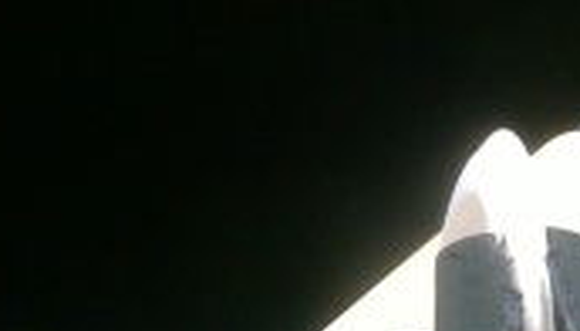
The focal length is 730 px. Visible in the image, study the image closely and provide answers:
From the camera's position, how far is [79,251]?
120.3 centimetres

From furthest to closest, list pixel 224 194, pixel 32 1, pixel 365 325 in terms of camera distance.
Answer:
1. pixel 224 194
2. pixel 32 1
3. pixel 365 325

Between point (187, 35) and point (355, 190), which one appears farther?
point (355, 190)

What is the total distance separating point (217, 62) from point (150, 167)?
0.197 meters

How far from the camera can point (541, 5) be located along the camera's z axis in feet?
4.723

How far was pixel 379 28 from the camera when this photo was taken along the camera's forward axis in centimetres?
132.8

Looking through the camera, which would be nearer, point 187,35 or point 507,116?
point 187,35

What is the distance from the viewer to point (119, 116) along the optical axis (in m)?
1.200

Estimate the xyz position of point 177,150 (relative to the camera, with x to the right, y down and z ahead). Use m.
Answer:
(-0.171, -0.021, 1.237)

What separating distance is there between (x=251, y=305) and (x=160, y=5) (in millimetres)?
513

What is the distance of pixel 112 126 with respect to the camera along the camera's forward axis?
1197 millimetres

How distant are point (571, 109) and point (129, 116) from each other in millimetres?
894

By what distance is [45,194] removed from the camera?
1.178m

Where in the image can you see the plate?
(490, 180)

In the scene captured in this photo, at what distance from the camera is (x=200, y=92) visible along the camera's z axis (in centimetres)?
123.7

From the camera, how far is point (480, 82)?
1.420m

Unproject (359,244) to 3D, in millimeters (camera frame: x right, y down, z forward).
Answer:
(132, 148, 1375)

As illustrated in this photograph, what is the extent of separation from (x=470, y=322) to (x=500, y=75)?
1427mm
